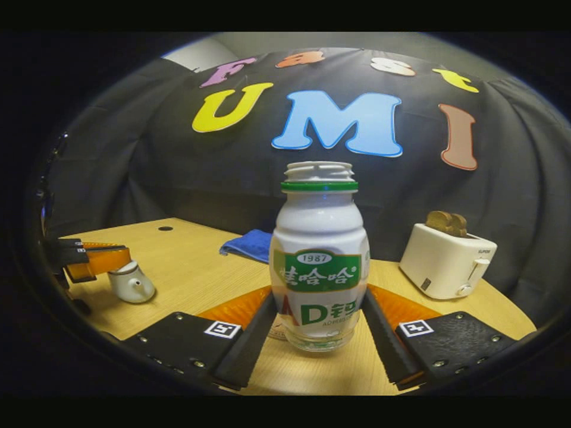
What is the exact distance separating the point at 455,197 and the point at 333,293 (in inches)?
20.82

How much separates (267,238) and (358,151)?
355mm

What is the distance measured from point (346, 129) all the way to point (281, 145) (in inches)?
7.38

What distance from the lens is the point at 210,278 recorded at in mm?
319

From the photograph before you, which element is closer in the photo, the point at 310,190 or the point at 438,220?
the point at 310,190

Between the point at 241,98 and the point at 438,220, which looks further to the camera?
the point at 241,98

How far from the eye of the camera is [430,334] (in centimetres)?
4.9

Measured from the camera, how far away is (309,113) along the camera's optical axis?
0.502 m

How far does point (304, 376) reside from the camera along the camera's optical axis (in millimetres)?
119

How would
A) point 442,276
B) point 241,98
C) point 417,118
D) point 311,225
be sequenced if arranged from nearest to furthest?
point 311,225 < point 442,276 < point 417,118 < point 241,98

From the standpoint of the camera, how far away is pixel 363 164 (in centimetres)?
46.7

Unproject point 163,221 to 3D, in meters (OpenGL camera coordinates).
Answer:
(-0.523, -0.020, -0.717)

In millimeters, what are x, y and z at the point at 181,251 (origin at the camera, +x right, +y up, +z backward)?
(-260, -95, -426)

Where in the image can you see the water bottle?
(319, 261)

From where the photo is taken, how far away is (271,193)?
1.849ft

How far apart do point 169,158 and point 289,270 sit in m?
0.859

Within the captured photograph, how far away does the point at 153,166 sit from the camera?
0.766 meters

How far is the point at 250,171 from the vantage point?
57.8cm
